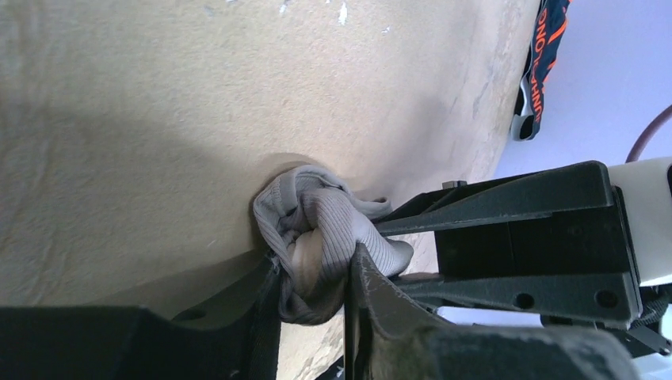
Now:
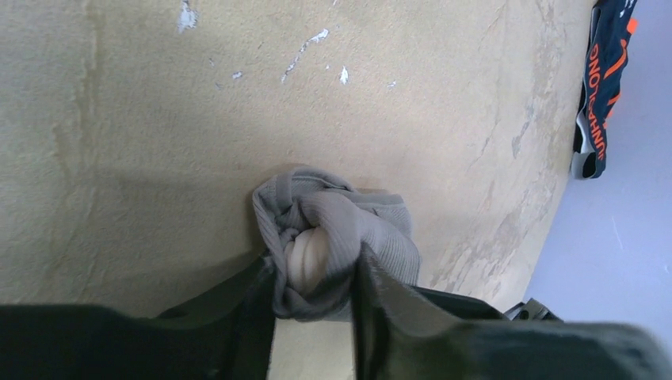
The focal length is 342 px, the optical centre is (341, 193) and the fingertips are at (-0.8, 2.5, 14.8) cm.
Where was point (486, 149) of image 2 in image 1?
[454, 108]
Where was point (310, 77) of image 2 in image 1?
[309, 12]
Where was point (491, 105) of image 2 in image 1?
[463, 63]
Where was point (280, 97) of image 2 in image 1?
[278, 33]
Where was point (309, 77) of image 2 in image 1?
[309, 12]
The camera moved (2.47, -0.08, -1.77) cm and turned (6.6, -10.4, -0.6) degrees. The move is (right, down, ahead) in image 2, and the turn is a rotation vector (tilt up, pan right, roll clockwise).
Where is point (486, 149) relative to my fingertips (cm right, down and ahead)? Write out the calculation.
In image 1: (454, 108)
Lens distortion: small
Corrected for the turn = (454, 108) rotated by (-6.6, 10.4, 0.6) degrees = (525, 145)
Parallax in x = 525 - 486 = 39 px
Pixels from centre = 525 - 341 = 184 px
Depth = (focal length · move right - pixels from centre · move ahead) / parallax = (342 · 2.47 - 184 · (-1.77)) / 39 = (844.74 - (-325.68)) / 39 = 1170.42 / 39 = 30.0 cm
Right of the camera = (x - centre x) · depth / focal length = (486 - 341) · 30.0 / 342 = 12.7 cm
Down from the camera = (y - centre y) · depth / focal length = (149 - 193) · 30.0 / 342 = -3.9 cm
From the fingertips = (right, down, depth) - fingertips = (12.7, -3.9, 30.0) - (-0.8, 2.5, 14.8) = (13.5, -6.4, 15.2) cm
If I closed now, would that point be between the fingertips? no
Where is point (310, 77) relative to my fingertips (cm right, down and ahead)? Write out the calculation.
In image 1: (309, 12)
Lens distortion: small
Corrected for the turn = (309, 12) rotated by (-6.6, 10.4, 0.6) degrees = (373, 60)
Parallax in x = 373 - 310 = 63 px
Pixels from centre = 373 - 341 = 32 px
Depth = (focal length · move right - pixels from centre · move ahead) / parallax = (342 · 2.47 - 32 · (-1.77)) / 63 = (844.74 - (-56.64)) / 63 = 901.38 / 63 = 14.3 cm
Right of the camera = (x - centre x) · depth / focal length = (310 - 341) · 14.3 / 342 = -1.3 cm
Down from the camera = (y - centre y) · depth / focal length = (77 - 193) · 14.3 / 342 = -4.9 cm
From the fingertips = (right, down, depth) - fingertips = (-1.3, -4.9, 14.3) - (-0.8, 2.5, 14.8) = (-0.5, -7.4, -0.5) cm
If I closed now, would that point be between the fingertips? no
